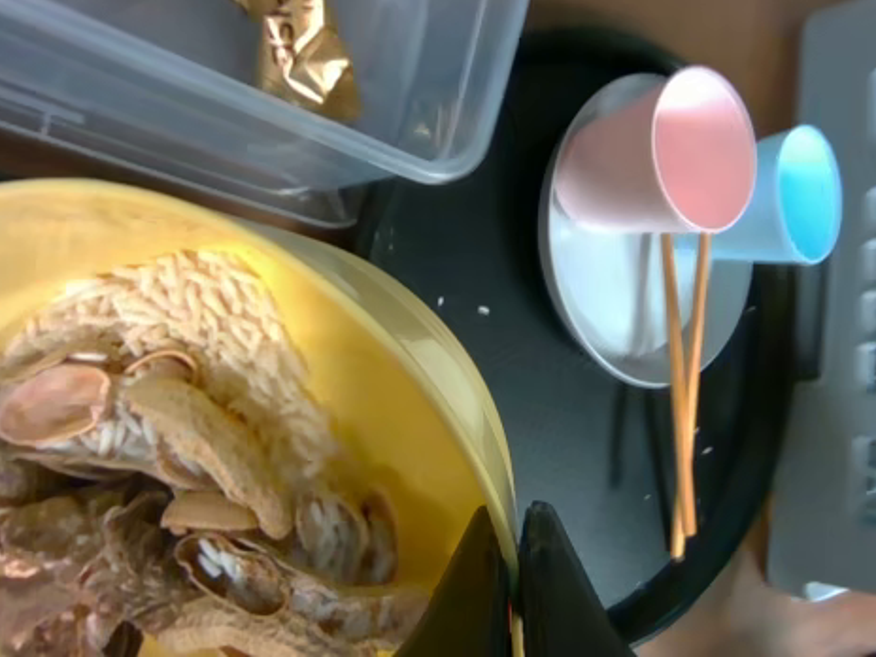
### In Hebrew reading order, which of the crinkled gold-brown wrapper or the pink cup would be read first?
the pink cup

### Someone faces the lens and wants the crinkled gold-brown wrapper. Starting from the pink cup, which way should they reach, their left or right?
right

